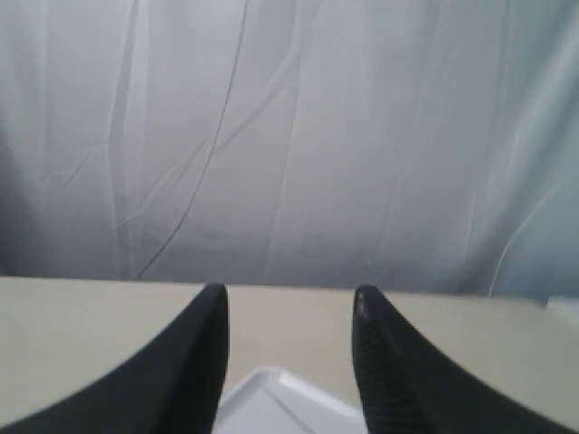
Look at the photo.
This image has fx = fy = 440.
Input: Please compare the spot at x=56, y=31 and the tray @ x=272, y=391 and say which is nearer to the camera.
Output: The tray @ x=272, y=391 sits closer.
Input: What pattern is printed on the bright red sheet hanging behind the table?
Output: The sheet is plain and greyish-white.
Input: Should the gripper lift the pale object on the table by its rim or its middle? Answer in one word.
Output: Rim
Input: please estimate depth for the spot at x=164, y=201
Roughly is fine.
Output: Roughly 73 cm.
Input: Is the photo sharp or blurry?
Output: The photo is soft and blurry, with few crisp details.
